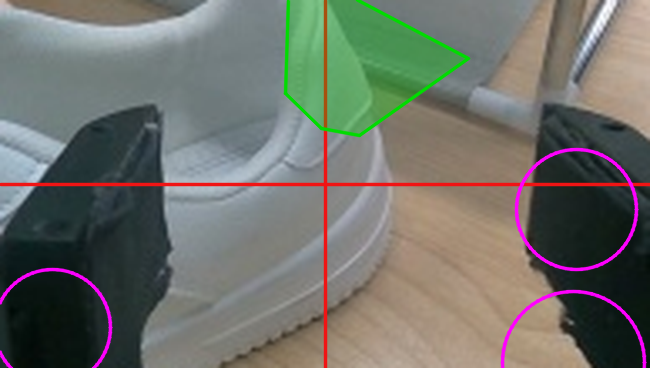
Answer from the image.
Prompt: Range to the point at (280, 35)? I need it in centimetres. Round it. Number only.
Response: 21

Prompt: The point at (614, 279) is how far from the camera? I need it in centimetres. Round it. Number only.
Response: 8

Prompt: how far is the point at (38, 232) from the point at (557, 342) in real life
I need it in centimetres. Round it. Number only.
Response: 20

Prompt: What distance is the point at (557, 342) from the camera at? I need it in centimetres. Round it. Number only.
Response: 23

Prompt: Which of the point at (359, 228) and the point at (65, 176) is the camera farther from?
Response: point at (359, 228)

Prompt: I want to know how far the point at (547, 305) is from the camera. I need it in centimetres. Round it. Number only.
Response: 24

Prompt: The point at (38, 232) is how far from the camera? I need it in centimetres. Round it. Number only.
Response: 7

